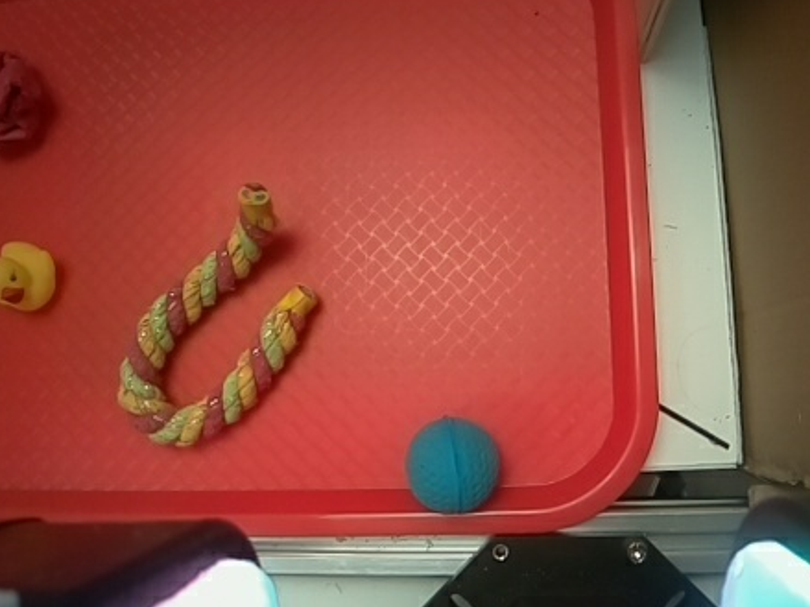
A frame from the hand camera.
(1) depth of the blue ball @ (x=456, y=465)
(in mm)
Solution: 251 mm
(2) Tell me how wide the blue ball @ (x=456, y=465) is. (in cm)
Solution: 3.9 cm
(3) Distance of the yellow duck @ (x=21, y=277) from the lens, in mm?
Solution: 283 mm
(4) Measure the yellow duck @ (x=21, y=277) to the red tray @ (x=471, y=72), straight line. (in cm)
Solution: 24.4 cm
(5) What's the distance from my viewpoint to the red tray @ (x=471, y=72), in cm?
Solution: 30.5 cm
